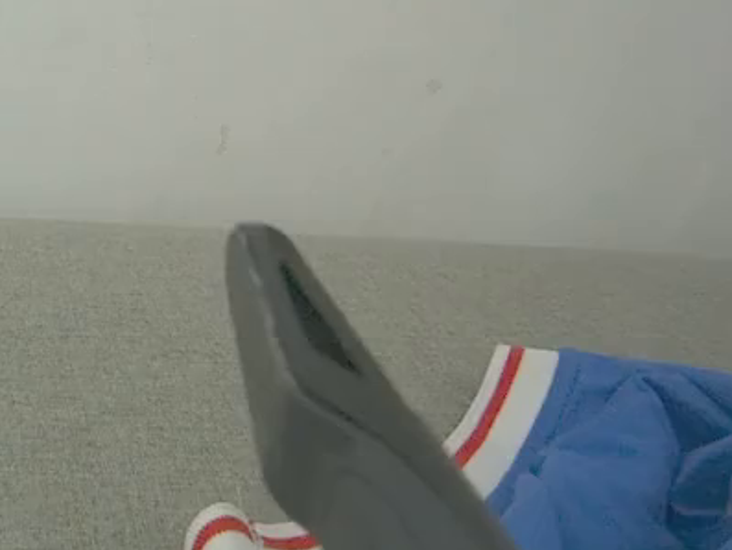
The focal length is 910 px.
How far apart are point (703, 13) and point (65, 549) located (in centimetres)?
52.6

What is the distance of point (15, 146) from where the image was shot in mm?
524

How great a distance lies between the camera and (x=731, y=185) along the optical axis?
0.71m

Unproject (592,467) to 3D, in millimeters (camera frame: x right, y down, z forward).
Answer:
(57, 50, 283)

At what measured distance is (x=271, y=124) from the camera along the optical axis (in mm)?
573

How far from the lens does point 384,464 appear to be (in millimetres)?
79

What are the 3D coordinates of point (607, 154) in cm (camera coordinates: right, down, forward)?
(15.3, -8.1, 66.7)

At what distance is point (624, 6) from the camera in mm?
602

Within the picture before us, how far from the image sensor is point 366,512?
0.08 m

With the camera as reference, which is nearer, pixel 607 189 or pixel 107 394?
pixel 107 394

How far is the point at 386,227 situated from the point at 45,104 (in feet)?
0.81

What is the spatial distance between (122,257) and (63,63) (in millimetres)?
168

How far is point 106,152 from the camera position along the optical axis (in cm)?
54.6

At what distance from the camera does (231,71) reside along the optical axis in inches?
21.35

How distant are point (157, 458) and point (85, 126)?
30.1 centimetres

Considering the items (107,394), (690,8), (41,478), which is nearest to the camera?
(41,478)

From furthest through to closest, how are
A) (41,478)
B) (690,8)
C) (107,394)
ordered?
1. (690,8)
2. (107,394)
3. (41,478)

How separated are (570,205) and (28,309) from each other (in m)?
0.43

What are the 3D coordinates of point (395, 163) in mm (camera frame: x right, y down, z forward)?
(18, -71, 618)

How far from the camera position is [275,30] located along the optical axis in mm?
537

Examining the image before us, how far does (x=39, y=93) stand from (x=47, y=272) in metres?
0.18
